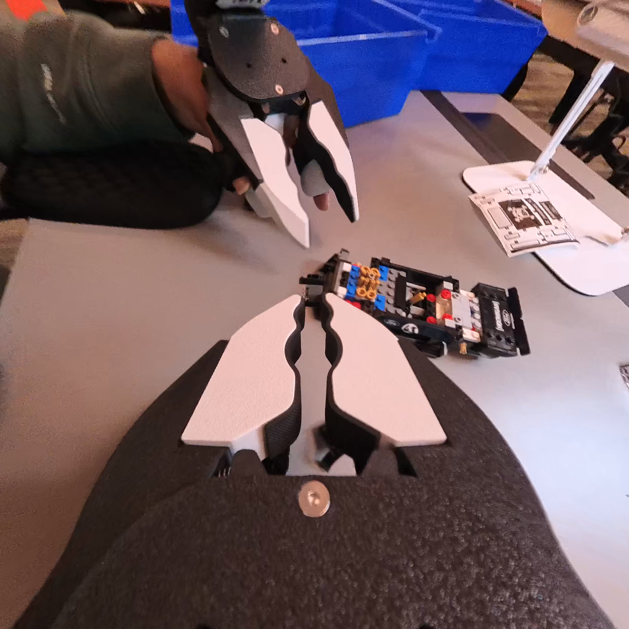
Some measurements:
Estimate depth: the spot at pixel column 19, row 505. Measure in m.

0.139 m.

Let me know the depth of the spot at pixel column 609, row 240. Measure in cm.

32.4 cm.

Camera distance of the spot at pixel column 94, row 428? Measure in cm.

16.1 cm.

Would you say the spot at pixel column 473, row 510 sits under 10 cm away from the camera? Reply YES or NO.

YES.

